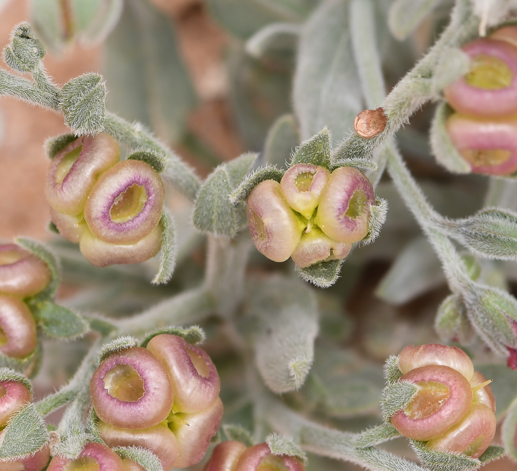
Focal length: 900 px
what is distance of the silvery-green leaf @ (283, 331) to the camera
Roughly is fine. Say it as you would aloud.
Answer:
eight centimetres
